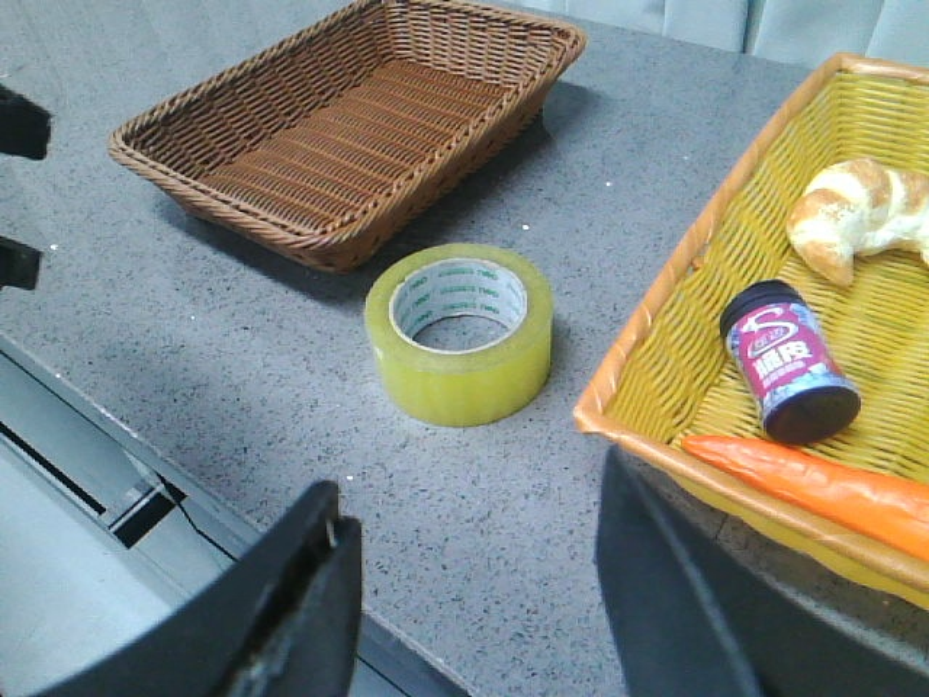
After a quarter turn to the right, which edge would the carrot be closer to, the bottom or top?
Bottom
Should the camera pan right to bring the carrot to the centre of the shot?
Yes
